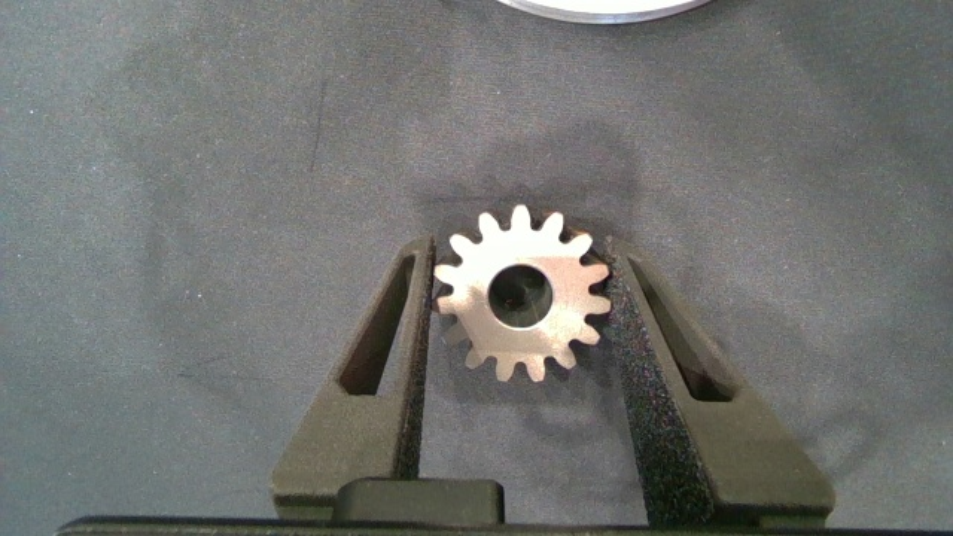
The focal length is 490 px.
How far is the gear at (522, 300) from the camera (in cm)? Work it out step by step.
Real size ≈ 4.0 cm
Edge pixels: (518, 206), (526, 368)
Size in the image = √((526 − 518)² + (368 − 206)²) = 162 px
Distance from the camera = focal length × real size / size in the image = 490 × 4.0 / 162 = 12.1 cm
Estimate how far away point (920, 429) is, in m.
0.140
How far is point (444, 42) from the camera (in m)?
0.126
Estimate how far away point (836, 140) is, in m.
0.128
